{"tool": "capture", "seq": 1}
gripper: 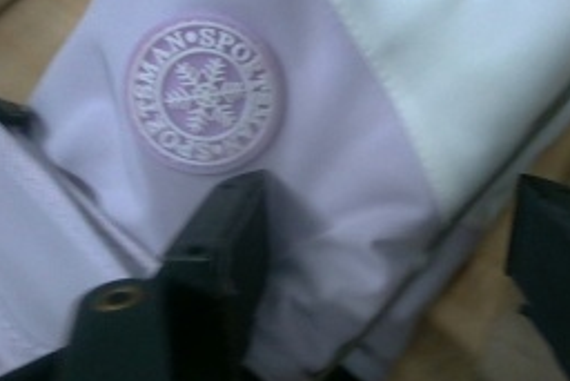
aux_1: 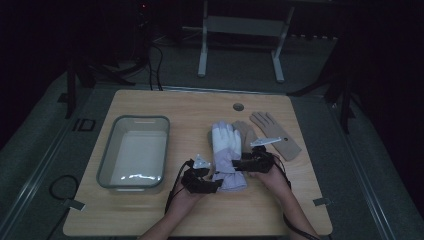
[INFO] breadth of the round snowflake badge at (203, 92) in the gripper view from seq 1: 3.1 centimetres.
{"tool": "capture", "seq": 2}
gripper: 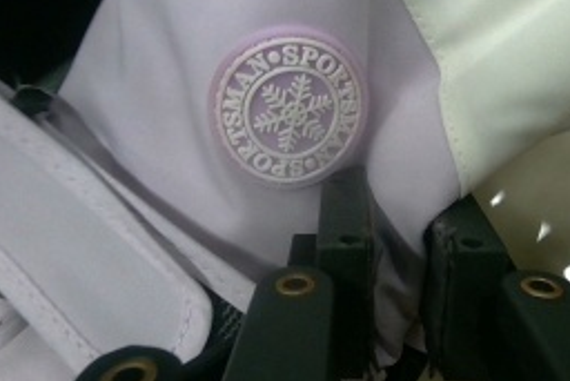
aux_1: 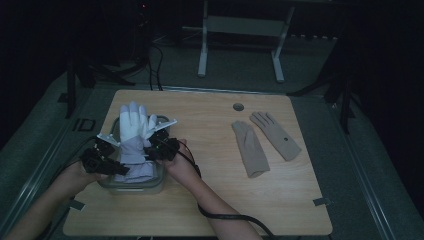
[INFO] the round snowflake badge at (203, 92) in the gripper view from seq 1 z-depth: 9.7 centimetres.
